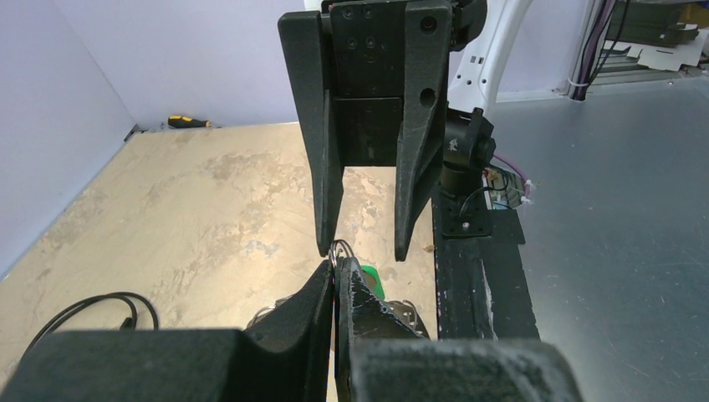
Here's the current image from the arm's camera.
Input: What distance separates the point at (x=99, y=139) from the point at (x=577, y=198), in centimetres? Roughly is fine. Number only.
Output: 98
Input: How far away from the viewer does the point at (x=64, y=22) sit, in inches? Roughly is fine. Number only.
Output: 29
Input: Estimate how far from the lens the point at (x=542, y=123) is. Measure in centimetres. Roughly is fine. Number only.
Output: 67
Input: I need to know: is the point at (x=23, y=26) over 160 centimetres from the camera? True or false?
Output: False.
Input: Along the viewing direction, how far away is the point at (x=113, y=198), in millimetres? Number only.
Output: 706
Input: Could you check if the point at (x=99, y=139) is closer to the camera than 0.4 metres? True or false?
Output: False.
